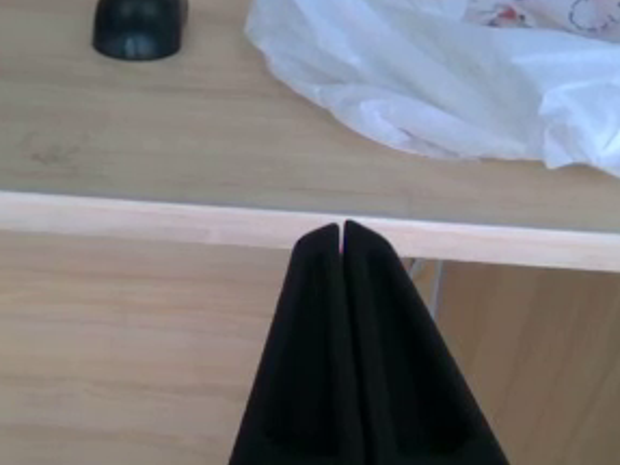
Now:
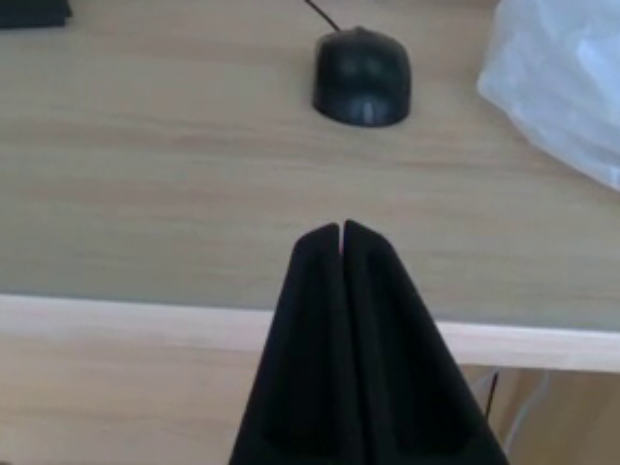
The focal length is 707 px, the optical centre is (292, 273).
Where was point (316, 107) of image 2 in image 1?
[93, 44]
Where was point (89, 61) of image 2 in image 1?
out of view
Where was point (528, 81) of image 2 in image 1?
[271, 17]
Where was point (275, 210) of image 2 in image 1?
[5, 121]
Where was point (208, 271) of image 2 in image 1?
out of view
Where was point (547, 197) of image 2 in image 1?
[263, 115]
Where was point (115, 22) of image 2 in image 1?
out of view
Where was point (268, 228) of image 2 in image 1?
out of view
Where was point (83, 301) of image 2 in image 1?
out of view
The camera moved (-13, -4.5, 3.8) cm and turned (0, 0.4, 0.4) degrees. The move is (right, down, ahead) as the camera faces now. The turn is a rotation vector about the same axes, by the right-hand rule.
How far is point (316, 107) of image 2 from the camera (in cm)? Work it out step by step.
In image 1: (93, 44)
Lens distortion: small
With the camera's turn undone = (93, 44) rotated by (0, -0.4, -0.4) degrees = (86, 45)
Disparity in x = 86 - 316 = -230 px
Pixels from centre = 86 - 292 = -206 px
Depth = (focal length * move right - pixels from centre * move ahead) / disparity = (707 * (-13) - (-206) * 3.8) / (-230) = (-9191 - (-782.8)) / (-230) = -8408.2 / (-230) = 36.6 cm
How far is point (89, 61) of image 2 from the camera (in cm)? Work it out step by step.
In image 1: out of view, so can't triangulate
Depth ≈ 40.3 cm
